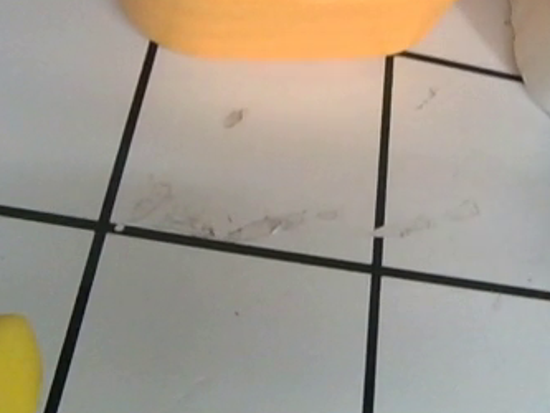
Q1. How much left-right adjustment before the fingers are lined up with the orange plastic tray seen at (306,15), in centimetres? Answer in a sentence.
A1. Compared with the fingertips, the orange plastic tray seen at (306,15) sits off to the side by 1.8 cm to the left.

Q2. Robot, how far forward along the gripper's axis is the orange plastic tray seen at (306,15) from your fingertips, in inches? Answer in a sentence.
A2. Ignoring sideways offset, the orange plastic tray seen at (306,15) is ahead of the fingertips along the gripper's axis by 6.0 in.

